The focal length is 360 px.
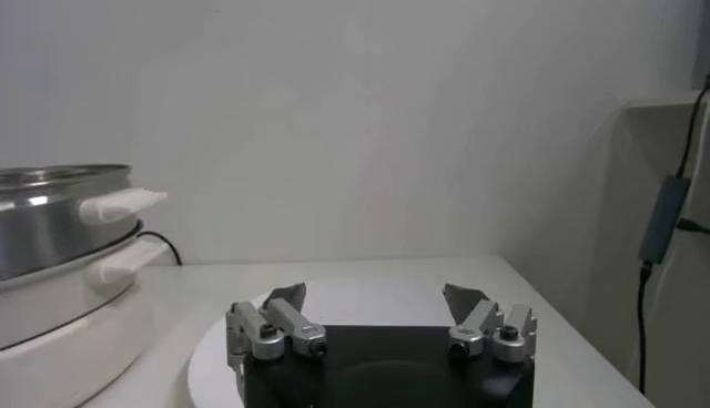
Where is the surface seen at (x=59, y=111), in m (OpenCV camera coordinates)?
(-0.558, -0.175, 0.670)

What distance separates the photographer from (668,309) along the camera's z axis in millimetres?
521

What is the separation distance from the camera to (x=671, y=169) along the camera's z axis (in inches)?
26.04

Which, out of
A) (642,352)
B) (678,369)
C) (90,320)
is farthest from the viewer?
(678,369)

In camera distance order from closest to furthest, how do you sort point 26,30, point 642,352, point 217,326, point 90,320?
point 90,320
point 217,326
point 642,352
point 26,30

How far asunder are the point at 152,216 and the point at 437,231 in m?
0.55

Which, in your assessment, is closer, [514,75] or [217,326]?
[217,326]

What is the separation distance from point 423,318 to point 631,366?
341mm

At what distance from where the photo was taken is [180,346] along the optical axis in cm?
44.7

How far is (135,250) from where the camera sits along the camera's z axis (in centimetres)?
39.0

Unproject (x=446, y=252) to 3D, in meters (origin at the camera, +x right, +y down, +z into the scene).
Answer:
(0.169, 0.090, 0.704)

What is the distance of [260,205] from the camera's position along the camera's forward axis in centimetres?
68.9

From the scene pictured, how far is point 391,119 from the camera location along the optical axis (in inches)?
25.50

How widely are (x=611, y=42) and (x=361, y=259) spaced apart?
58.1 cm

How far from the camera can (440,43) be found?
61.7cm

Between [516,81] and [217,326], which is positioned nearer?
[217,326]

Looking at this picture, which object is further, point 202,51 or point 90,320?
point 202,51

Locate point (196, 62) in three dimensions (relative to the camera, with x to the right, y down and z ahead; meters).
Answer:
(-0.286, -0.252, 0.636)

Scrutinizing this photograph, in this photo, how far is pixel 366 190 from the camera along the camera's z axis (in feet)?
2.23

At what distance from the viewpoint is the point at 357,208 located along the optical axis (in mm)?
687

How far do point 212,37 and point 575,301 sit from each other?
0.85 meters

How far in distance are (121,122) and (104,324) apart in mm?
449

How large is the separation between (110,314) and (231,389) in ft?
0.49
